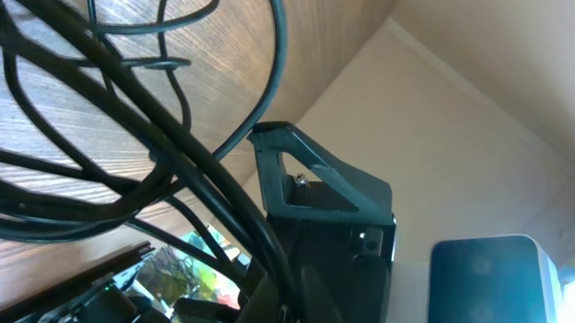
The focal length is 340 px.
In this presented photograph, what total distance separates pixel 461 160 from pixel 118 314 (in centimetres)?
84.6

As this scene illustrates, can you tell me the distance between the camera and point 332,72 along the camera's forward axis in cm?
84.0

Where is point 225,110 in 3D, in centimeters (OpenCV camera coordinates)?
(-8.4, -6.9, 46.3)

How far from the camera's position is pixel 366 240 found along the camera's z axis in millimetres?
161

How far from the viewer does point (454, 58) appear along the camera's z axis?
835 mm

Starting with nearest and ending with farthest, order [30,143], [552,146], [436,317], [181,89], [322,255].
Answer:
[436,317]
[322,255]
[30,143]
[181,89]
[552,146]

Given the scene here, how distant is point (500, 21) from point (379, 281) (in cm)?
64.7

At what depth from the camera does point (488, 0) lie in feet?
1.880

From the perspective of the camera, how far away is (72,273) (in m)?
0.450

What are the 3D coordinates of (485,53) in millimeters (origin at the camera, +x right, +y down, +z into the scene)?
(428, -233, 712)

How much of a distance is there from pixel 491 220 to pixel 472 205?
0.206 feet

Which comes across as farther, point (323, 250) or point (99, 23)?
point (99, 23)

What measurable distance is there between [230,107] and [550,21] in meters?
0.510

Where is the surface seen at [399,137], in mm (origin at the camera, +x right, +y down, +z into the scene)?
(304, -67, 909)

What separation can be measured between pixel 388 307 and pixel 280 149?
0.087m

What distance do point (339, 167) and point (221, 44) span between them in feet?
0.805

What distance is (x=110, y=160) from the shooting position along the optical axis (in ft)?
1.069

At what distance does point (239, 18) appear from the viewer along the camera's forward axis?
322mm

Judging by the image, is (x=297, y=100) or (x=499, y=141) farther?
(x=499, y=141)

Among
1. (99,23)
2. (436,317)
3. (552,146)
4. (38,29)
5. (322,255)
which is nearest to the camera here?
(436,317)

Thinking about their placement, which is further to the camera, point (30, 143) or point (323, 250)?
point (30, 143)

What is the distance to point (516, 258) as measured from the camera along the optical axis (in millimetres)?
128

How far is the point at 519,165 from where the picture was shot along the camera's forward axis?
874 millimetres
